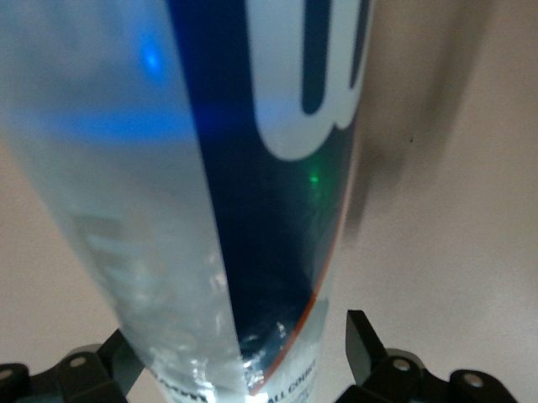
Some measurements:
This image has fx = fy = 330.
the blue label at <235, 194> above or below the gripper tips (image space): above
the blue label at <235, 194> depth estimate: 10.7 centimetres
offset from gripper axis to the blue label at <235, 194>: left: 0.1 centimetres, up: 7.1 centimetres
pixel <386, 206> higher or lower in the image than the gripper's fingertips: higher
